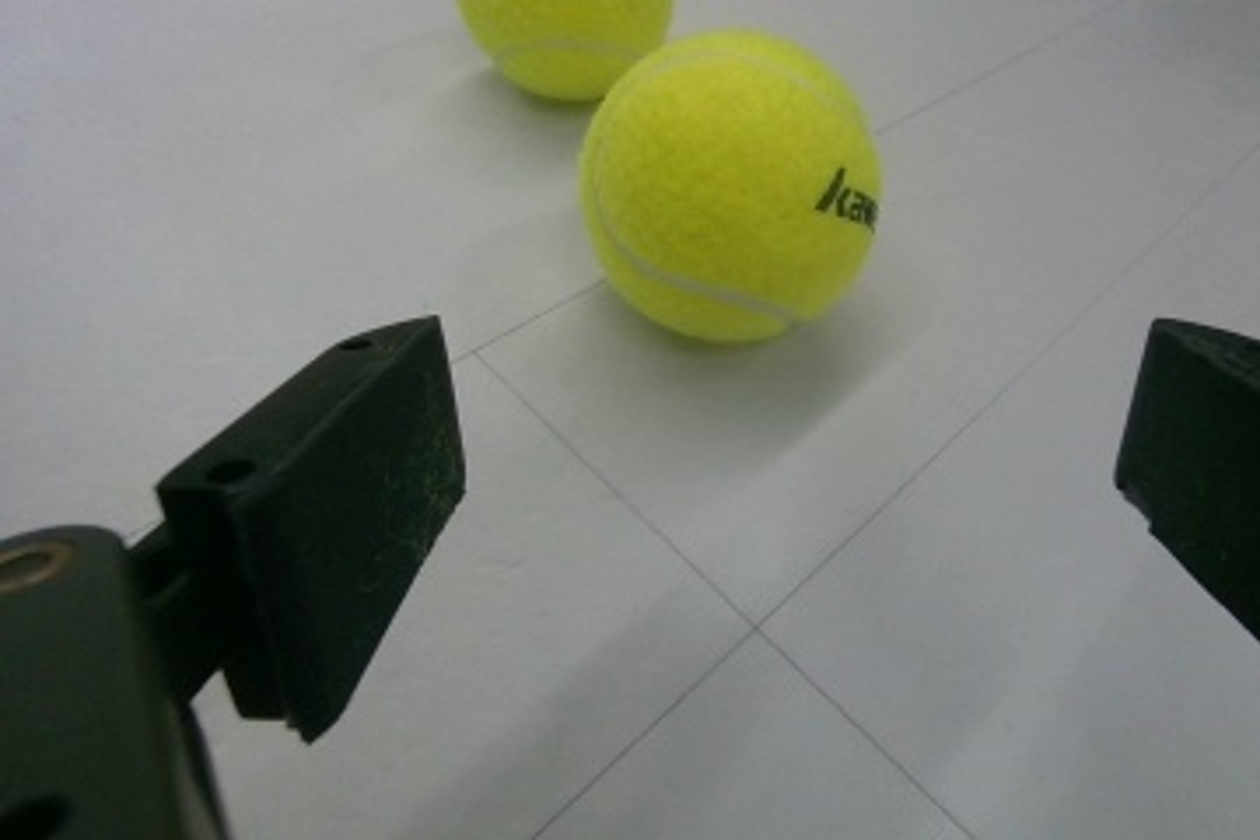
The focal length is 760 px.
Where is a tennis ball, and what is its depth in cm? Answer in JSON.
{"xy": [729, 148], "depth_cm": 13.8}
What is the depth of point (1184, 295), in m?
0.218
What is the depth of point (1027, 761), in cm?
13.0
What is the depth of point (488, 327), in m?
0.180
